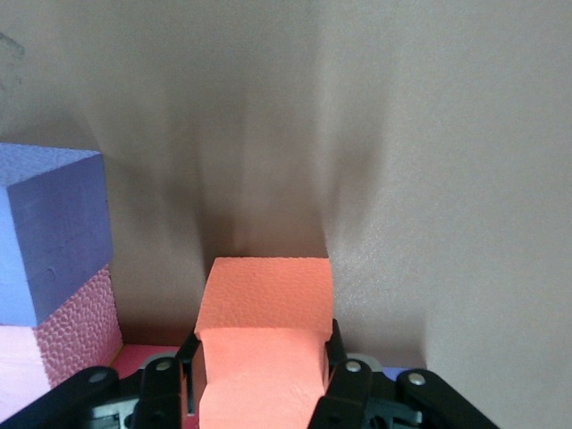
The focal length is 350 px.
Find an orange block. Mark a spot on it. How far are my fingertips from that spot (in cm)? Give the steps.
Where the fingertips would meet: at (267, 349), depth ≈ 16.4 cm
Orange block: at (263, 330), depth ≈ 13.1 cm
Ahead = object depth − fingertip depth = 13.1 − 16.4 = -3.3 cm
Right of the fingertips ≈ 0.1 cm
Down from the fingertips ≈ -2.0 cm
Distance = √(ahead² + right² + down²) = √((-3.3)² + 0.1² + (-2.0)²) = 3.9 cm
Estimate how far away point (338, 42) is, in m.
0.15
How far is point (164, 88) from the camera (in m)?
0.16
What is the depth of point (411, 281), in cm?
18.5
